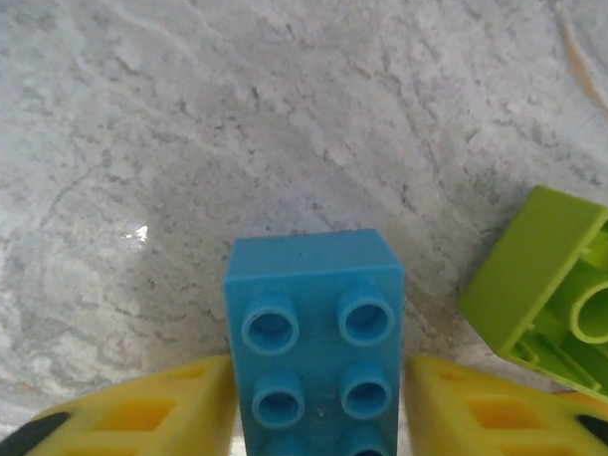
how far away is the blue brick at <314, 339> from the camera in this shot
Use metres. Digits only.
0.069
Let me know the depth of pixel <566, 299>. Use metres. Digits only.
0.070
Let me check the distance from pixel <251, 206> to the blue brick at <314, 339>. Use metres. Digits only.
0.030
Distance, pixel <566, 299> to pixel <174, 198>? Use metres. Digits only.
0.078
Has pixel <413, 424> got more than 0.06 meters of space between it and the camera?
Yep
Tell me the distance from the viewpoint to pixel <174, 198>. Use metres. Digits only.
0.080
